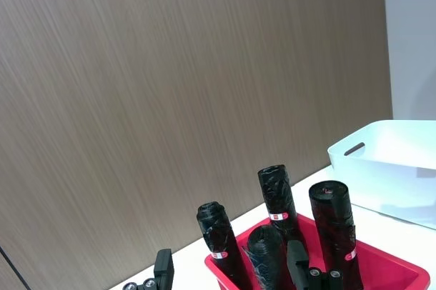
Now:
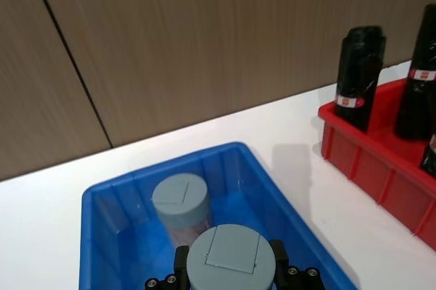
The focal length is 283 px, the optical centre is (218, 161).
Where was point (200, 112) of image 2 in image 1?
[129, 267]
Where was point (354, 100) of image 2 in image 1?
[219, 253]
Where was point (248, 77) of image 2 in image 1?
[165, 229]
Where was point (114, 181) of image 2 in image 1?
out of view
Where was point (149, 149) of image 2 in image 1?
out of view
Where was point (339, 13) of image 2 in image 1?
[226, 165]
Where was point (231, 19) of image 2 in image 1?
[138, 193]
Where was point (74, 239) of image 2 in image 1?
out of view
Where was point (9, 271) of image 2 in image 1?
out of view
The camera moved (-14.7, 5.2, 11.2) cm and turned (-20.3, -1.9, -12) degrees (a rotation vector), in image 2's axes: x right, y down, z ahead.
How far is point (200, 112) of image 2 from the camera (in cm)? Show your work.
Same point in image 1: (129, 267)
Lens distortion: small
Corrected for the turn = (129, 267) rotated by (20.3, 1.9, 12) degrees = (135, 144)
Parallax in x = 135 − 200 = -65 px
Pixels from centre = 135 − 218 = -83 px
Depth = (focal length × move right − pixels from centre × move ahead) ÷ parallax = (283 × (-14.7) − (-83) × 11.2) ÷ (-65) = (-4160.1 − (-929.6)) ÷ (-65) = -3230.5 ÷ (-65) = 49.7 cm
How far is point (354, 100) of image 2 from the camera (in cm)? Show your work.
Same point in image 1: (219, 253)
Lens distortion: small
Corrected for the turn = (219, 253) rotated by (20.3, 1.9, 12) degrees = (220, 150)
Parallax in x = 220 − 354 = -134 px
Pixels from centre = 220 − 218 = 2 px
Depth = (focal length × move right − pixels from centre × move ahead) ÷ parallax = (283 × (-14.7) − 2 × 11.2) ÷ (-134) = (-4160.1 − 22.4) ÷ (-134) = -4182.5 ÷ (-134) = 31.2 cm
